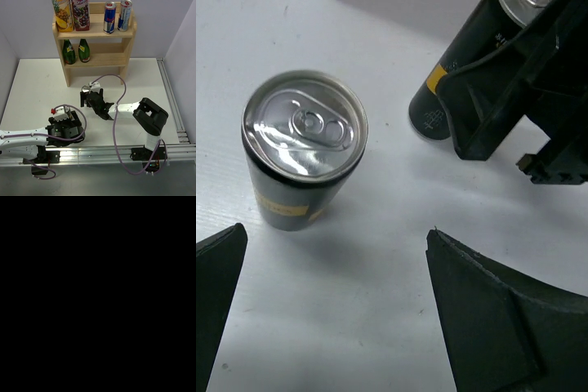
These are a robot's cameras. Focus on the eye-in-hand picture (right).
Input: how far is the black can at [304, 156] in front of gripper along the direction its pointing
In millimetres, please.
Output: Still 19mm.
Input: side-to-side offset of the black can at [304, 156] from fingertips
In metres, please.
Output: Should be 0.013m to the left.
